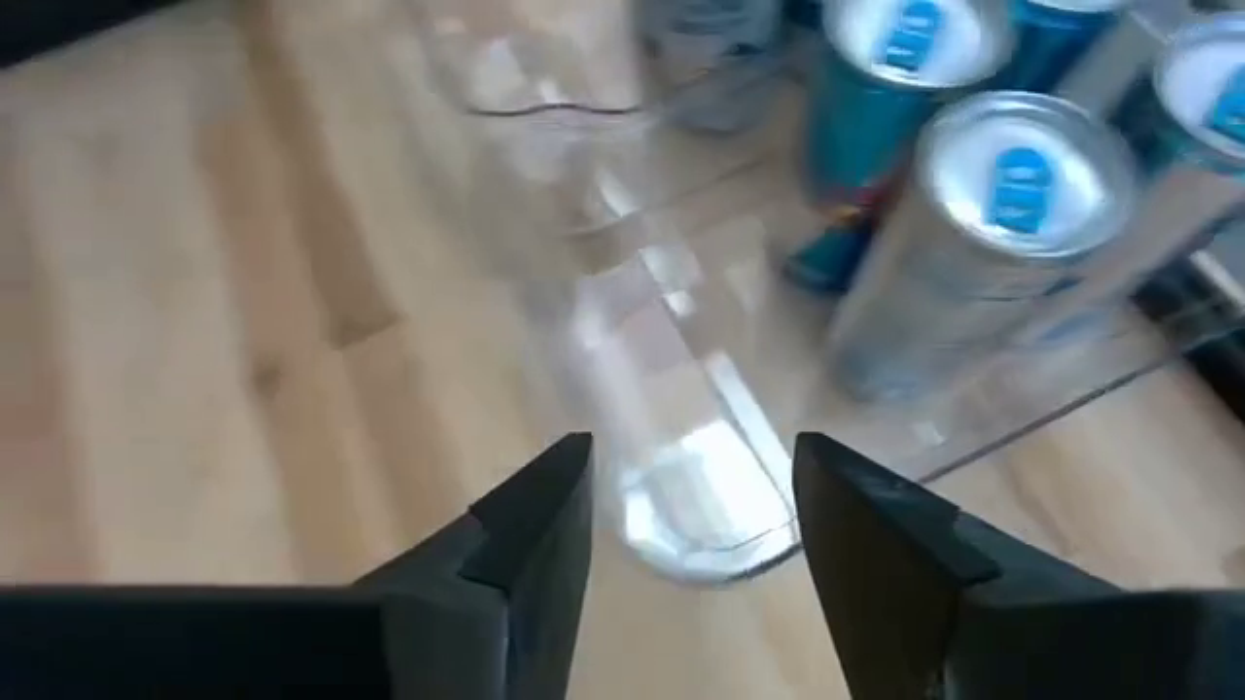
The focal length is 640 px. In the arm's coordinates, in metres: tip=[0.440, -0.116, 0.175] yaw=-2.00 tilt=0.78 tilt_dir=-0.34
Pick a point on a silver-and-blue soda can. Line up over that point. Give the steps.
Silver-and-blue soda can: at (1177, 119)
Going straight down, the gripper lands at: (693, 559)
Offset right in the picture ≈ 0.134 m
Offset up in the picture ≈ 0.100 m
Picture right, in the arm's axes = (cos(yaw), sin(yaw)) = (cos(-2.00), sin(-2.00)) = (-0.416, -0.909)
Picture up, in the arm's axes = (-sin(yaw), cos(yaw)) = (0.909, -0.416)
Move = offset right × picture right + offset up × picture up = 0.134 × (-0.416, -0.909) + 0.100 × (0.909, -0.416) = (0.035, -0.163) m
Goal = tip + move = (0.440, -0.116) + (0.035, -0.163) = (0.475, -0.279) m
Length of the move = √(0.035² + (-0.163)²) = 0.167 m
Lined up before the move (within 0.02 m)? 0.167 ≥ 0.02, so no
